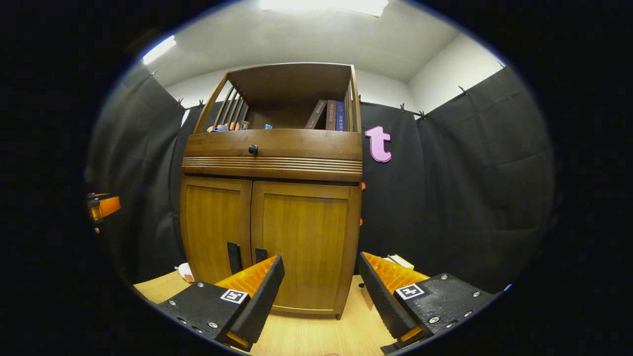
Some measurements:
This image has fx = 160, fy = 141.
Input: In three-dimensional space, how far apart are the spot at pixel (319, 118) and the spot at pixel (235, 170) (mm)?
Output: The direct distance between the spot at pixel (319, 118) and the spot at pixel (235, 170) works out to 436 millimeters.
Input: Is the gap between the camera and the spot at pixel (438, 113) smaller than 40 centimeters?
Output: Nope.
